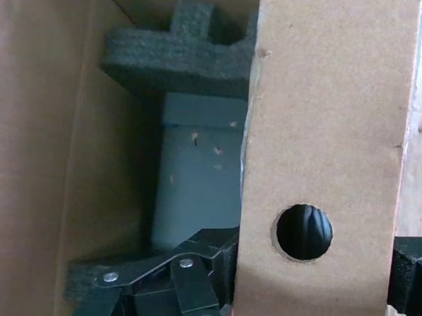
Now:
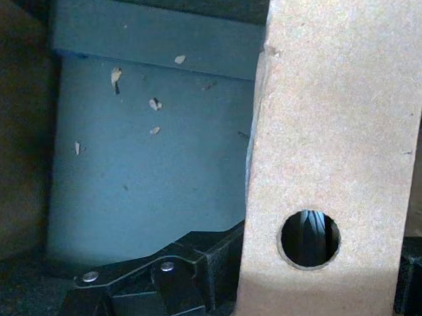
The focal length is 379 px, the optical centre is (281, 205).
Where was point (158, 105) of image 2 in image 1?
[219, 151]
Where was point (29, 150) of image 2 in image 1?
[143, 182]
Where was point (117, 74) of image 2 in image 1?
[195, 134]
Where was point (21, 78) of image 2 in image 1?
[141, 140]
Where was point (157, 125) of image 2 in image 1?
[220, 164]
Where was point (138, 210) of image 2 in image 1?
[207, 216]
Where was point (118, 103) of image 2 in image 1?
[196, 151]
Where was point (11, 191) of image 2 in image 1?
[133, 207]
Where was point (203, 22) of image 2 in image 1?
[245, 103]
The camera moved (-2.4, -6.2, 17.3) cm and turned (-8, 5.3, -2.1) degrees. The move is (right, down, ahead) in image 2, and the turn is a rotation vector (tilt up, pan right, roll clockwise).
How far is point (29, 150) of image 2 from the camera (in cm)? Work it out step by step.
Match in image 1: (143, 182)
Lens distortion: small
With the camera's turn undone = (143, 182) rotated by (8, -5.3, 2.1) degrees = (101, 120)
Disparity in x = 101 - 29 = 72 px
Pixels from centre = 101 - 281 = -180 px
Depth = (focal length * move right - pixels from centre * move ahead) / disparity = (379 * (-2.4) - (-180) * 17.3) / 72 = (-909.6 - (-3114)) / 72 = 2204.4 / 72 = 30.6 cm
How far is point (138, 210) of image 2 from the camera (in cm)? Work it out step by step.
Match in image 1: (207, 216)
Lens distortion: small
With the camera's turn undone = (207, 216) rotated by (8, -5.3, 2.1) degrees = (170, 159)
Disparity in y = 159 - 210 = -51 px
Pixels from centre = 159 - 205 = -46 px
Depth = (focal length * move down - pixels from centre * move ahead) / disparity = (379 * (-6.2) - (-46) * 17.3) / (-51) = (-2349.8 - (-795.8)) / (-51) = -1554 / (-51) = 30.5 cm
